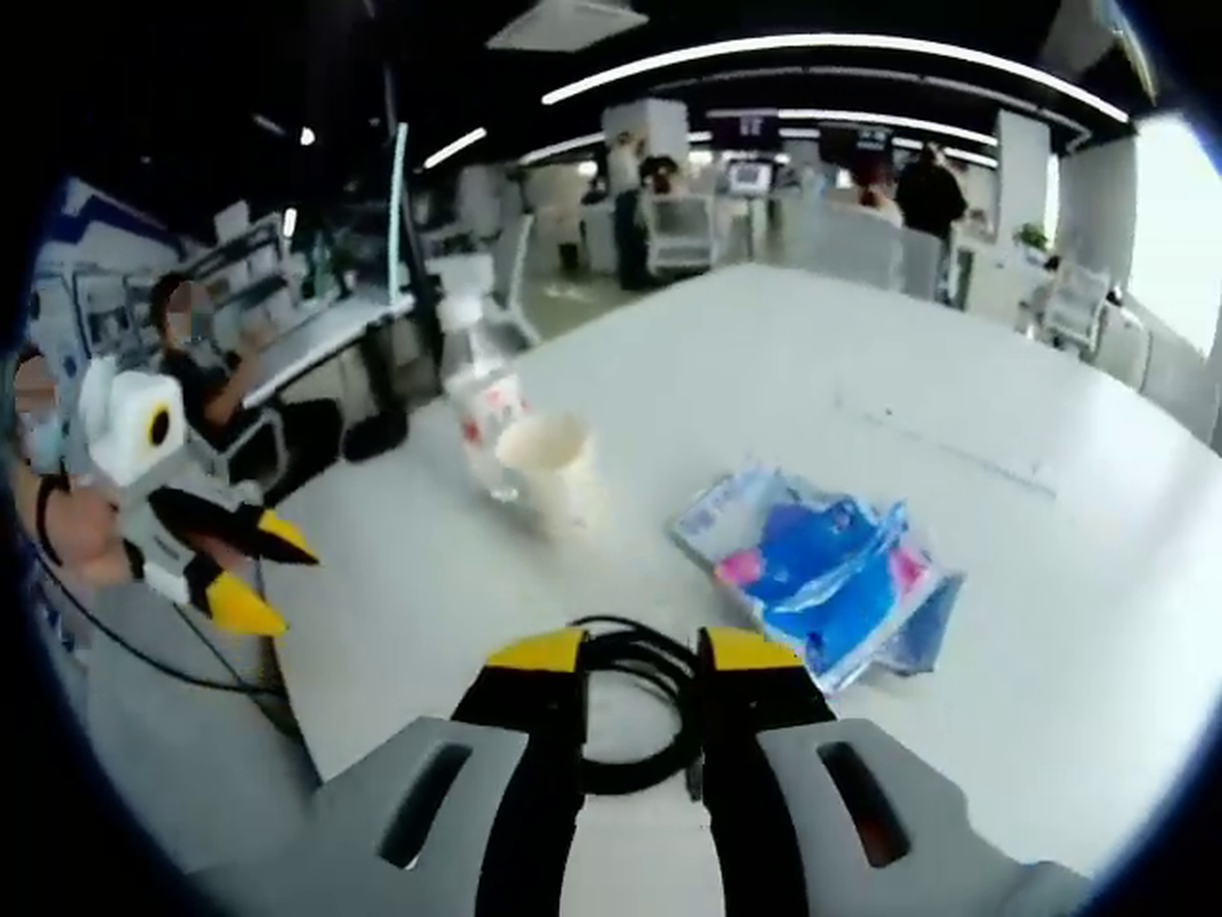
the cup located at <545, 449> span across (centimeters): 5.6
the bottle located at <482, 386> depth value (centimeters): 27.7
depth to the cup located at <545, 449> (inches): 11.9
